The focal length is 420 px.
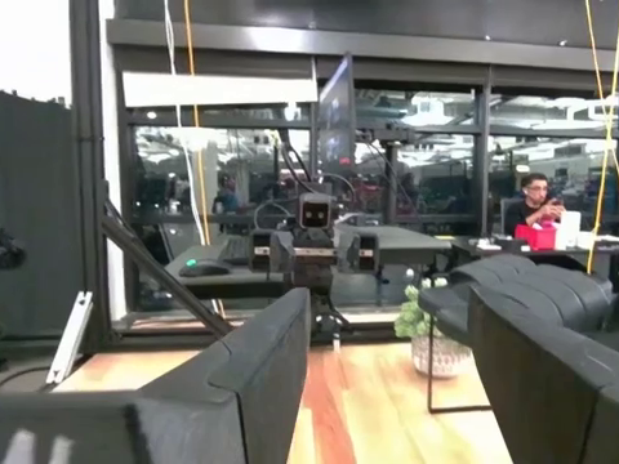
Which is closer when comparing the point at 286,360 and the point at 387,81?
the point at 286,360

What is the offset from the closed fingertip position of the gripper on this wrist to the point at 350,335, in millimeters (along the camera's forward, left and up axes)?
(674, -56, -175)

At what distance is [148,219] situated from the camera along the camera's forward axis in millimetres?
3689

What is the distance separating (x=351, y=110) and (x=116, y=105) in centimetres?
303.2

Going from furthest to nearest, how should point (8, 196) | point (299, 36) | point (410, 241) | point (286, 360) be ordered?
point (299, 36) > point (8, 196) > point (410, 241) > point (286, 360)

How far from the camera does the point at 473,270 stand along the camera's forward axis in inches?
17.44

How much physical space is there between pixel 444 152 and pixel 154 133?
2491 mm

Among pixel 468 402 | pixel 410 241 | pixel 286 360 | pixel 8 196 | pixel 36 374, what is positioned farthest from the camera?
pixel 8 196

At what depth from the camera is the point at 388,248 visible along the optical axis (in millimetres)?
1105

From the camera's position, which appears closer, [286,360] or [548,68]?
[286,360]

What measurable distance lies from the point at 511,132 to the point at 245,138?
2.398 metres

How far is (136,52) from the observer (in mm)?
3552

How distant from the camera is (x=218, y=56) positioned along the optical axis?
11.705 feet

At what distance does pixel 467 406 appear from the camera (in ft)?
1.758

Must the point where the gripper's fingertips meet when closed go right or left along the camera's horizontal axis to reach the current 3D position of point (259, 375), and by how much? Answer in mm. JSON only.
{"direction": "left", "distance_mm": 30}

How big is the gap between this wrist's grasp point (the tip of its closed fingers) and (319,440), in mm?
430

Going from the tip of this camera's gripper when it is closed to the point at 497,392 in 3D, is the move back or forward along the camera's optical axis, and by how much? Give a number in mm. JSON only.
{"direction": "back", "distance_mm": 21}

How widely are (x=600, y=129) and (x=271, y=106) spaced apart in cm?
308.9

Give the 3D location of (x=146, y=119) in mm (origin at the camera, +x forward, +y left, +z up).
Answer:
(3602, 1322, 925)

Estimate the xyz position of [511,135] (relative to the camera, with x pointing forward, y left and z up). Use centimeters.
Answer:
(372.4, -187.9, 89.3)

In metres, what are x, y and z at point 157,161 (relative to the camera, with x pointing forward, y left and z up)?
(3.632, 1.238, 0.582)

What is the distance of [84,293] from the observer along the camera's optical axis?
75.5 centimetres

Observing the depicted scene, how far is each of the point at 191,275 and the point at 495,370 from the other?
1041 millimetres

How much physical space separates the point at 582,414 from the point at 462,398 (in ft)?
1.849

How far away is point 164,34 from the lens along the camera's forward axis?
3.473 m

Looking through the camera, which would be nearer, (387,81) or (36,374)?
(36,374)

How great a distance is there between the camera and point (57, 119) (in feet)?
9.539
